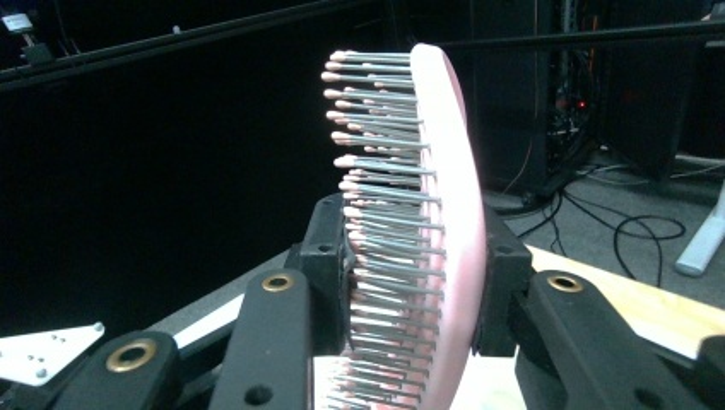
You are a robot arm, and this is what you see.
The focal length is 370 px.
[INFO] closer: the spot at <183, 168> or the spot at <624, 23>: The spot at <183, 168>.
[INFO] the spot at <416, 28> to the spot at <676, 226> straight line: 4 feet.
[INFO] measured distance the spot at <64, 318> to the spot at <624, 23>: 7 feet.
